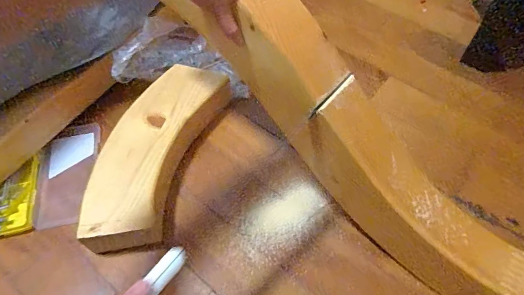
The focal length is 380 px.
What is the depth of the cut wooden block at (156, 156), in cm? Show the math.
Edge pixels: (189, 66), (98, 253)
Real span ~ 34.7 cm
Span in the image = sqrt((189 - 98)**2 + (253 - 66)**2) = 208 px
Distance = focal length * real span / span in the image = 380 * 34.7 / 208 = 63.4 cm
